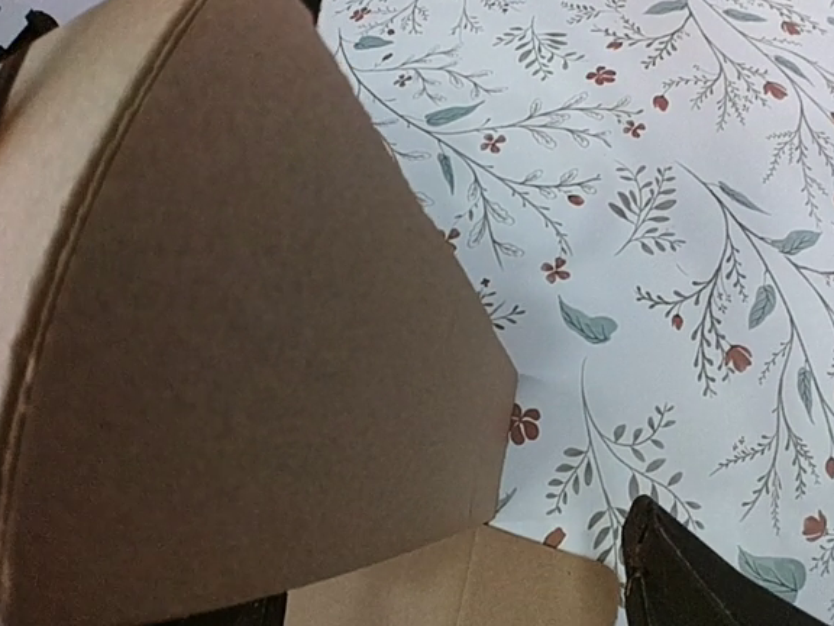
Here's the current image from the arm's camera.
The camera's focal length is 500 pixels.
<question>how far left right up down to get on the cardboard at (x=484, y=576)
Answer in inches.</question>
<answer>right 0.5 inches, down 3.3 inches</answer>
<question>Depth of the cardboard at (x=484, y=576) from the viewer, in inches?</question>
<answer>6.4 inches</answer>
